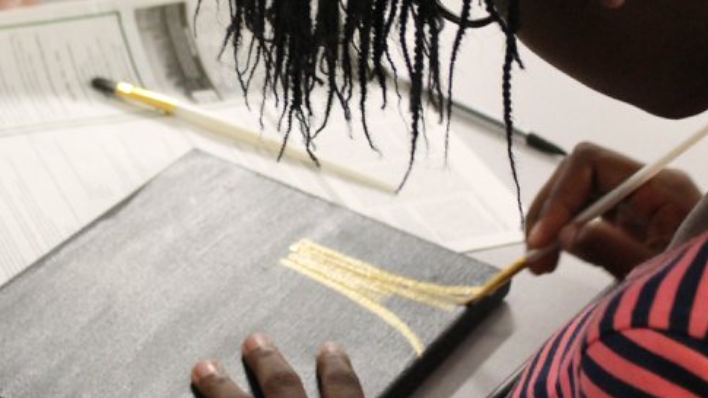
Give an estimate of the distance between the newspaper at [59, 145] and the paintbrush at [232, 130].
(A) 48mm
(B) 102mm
(B)
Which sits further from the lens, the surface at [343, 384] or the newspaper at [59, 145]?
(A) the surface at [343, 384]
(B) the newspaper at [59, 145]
(B)
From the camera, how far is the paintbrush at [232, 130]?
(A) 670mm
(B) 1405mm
(B)
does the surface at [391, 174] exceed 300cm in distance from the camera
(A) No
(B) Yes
(A)
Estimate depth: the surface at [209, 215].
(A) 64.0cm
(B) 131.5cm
(B)
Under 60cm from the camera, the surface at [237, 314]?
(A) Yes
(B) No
(B)
